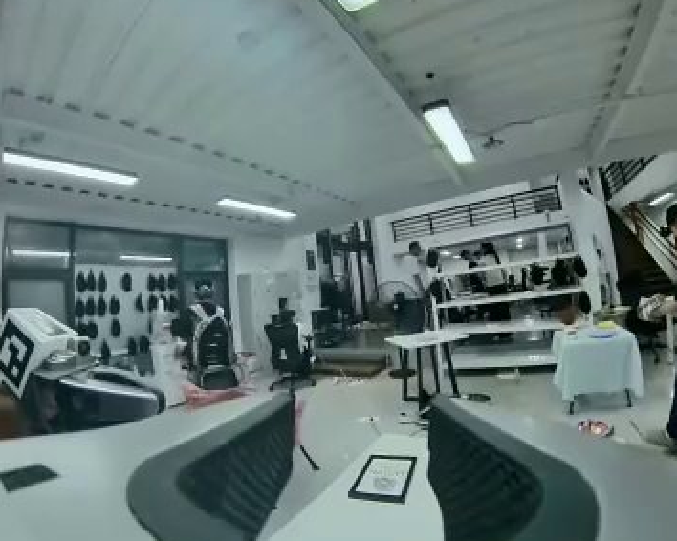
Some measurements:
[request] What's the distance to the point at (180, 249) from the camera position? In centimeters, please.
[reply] about 471.9 cm
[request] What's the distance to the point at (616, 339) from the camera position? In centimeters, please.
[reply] about 176.6 cm
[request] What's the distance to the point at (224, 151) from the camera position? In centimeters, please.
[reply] about 288.2 cm
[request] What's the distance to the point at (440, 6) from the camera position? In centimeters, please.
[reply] about 127.1 cm
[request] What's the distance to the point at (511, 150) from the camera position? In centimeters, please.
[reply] about 326.3 cm
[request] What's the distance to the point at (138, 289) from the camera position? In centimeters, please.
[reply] about 406.4 cm
